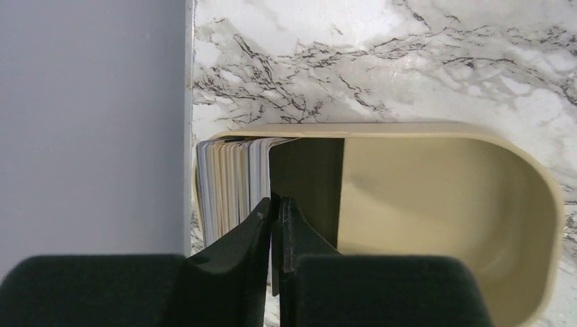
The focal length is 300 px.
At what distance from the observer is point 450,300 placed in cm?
3.1

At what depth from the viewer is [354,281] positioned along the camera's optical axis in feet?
0.10

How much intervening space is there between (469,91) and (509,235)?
0.08 meters

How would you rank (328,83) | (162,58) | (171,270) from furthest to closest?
(162,58) → (328,83) → (171,270)

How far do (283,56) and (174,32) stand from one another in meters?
0.11

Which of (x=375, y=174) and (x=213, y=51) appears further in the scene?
(x=213, y=51)

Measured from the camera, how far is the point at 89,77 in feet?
0.65

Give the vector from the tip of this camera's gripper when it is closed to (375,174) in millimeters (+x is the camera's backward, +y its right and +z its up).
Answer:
(-26, 57, 14)

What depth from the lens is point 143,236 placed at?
0.28 m

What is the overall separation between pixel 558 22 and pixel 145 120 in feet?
0.88

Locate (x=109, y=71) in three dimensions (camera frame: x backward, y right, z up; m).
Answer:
(-0.210, -0.131, 0.069)

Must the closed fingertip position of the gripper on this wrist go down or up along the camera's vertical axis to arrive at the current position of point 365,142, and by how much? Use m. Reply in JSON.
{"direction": "up", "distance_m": 0.033}

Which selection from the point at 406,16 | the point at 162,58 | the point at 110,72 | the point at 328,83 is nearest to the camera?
the point at 406,16

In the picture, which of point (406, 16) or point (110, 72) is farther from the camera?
point (110, 72)

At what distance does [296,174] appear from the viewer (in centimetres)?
16.9

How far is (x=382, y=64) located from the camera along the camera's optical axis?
0.541 feet

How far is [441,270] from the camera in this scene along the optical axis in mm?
33

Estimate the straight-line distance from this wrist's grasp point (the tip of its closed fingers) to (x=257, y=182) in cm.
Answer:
1.6

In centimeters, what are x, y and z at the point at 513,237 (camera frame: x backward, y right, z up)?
(-15.6, 11.9, -3.7)

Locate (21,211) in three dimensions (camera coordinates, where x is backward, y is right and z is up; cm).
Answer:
(-18.7, -17.3, -2.8)

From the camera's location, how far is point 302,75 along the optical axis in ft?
0.62

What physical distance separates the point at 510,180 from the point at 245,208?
0.14m

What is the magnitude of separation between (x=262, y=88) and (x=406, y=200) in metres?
0.12

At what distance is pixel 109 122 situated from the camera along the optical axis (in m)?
0.22

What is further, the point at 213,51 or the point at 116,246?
the point at 116,246

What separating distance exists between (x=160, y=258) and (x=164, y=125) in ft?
0.83

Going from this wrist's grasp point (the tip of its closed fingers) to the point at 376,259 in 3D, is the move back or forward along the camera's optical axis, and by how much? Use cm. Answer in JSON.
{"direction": "back", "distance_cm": 11.5}
